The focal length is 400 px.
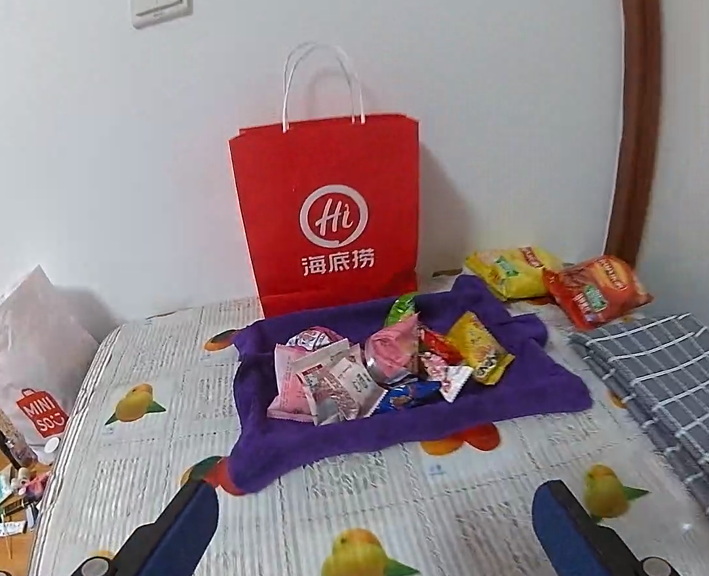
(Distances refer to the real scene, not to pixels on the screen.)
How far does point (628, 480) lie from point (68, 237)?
2.729 feet

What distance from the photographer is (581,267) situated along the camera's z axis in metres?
0.555

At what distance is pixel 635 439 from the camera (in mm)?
336

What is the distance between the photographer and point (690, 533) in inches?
8.73

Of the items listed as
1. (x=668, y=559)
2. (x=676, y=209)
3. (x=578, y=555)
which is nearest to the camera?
(x=578, y=555)

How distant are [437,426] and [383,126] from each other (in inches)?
13.49

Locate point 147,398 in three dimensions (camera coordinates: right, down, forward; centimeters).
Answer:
(-26.5, 12.7, 44.9)

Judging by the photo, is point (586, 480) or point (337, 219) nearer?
point (586, 480)

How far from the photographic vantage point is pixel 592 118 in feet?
2.001

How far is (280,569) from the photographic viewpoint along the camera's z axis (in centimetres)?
25.7

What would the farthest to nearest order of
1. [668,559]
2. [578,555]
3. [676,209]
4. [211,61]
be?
[676,209]
[211,61]
[668,559]
[578,555]

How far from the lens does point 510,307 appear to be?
58.4 centimetres

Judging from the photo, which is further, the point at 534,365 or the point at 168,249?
the point at 168,249

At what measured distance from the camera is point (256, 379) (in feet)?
1.358

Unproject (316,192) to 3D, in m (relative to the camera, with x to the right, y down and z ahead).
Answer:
(-0.046, -0.117, 0.479)

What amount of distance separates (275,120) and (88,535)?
0.564m

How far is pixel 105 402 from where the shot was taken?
1.459 ft

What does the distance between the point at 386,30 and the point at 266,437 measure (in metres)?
0.558

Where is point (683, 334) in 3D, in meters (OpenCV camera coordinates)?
(0.491, 0.041, 0.453)

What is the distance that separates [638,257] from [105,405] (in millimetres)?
974

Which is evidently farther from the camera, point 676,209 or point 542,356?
point 676,209

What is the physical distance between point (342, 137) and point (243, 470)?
0.373m

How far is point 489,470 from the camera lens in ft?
1.087
